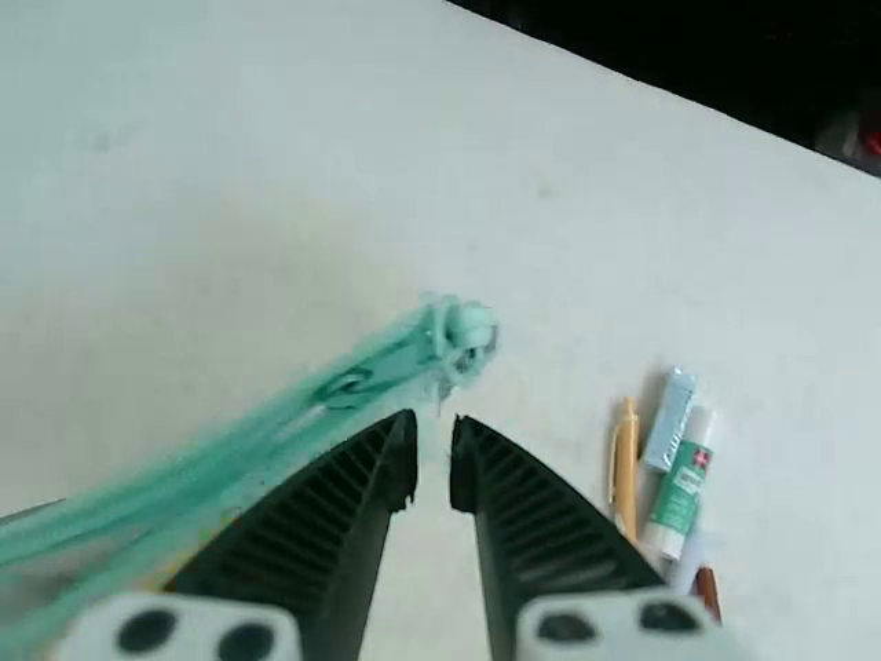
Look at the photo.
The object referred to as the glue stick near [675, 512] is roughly 83 mm long.
